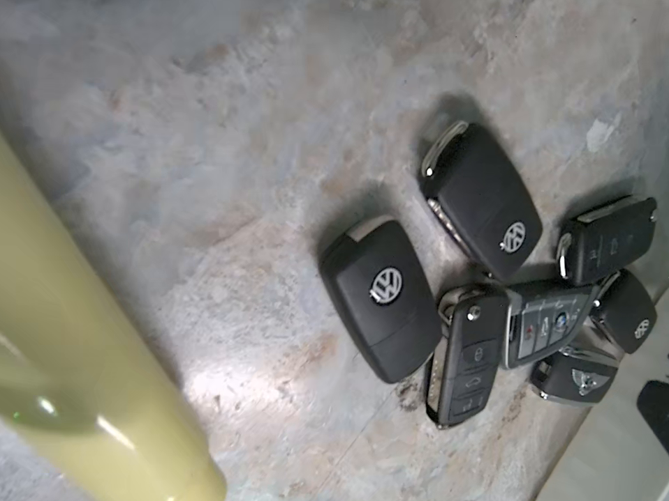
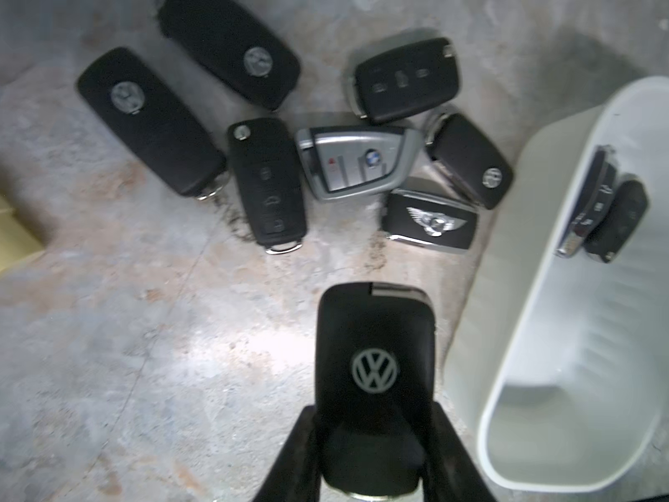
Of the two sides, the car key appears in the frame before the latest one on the right.
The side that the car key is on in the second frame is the left.
